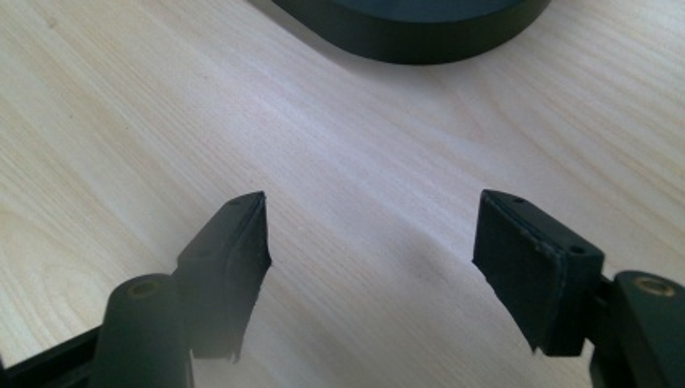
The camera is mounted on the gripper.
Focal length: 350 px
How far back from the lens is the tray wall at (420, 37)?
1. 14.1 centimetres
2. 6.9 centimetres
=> 1
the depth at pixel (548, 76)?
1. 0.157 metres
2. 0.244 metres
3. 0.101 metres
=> 1
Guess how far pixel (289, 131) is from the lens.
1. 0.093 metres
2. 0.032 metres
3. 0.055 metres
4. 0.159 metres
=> 4
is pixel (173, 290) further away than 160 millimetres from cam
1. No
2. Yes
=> 1
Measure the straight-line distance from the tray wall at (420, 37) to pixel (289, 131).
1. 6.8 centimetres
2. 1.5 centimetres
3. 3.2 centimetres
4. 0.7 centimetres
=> 1
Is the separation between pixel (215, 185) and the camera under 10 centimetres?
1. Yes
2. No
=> 2
